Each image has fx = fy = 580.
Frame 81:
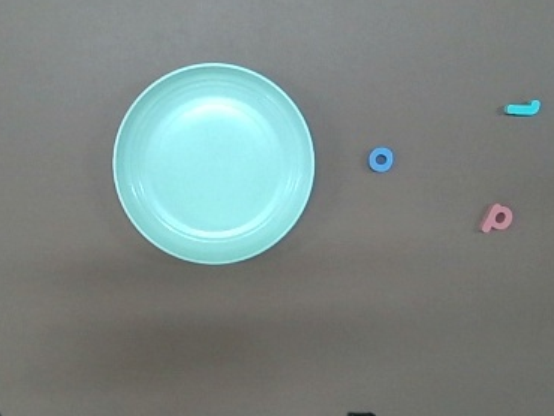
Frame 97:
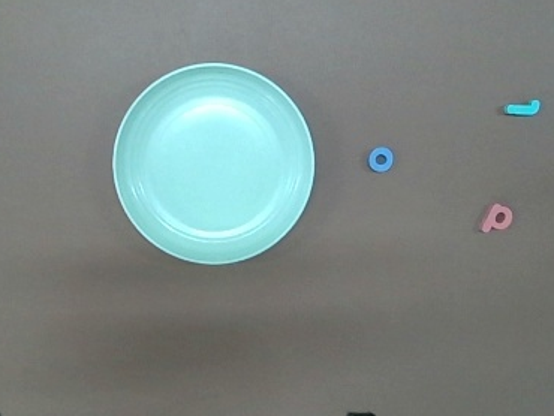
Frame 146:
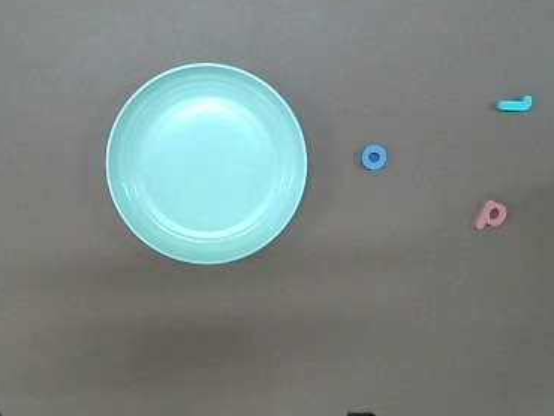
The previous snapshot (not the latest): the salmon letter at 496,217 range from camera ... 599 mm.
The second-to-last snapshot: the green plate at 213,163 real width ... 197 mm.
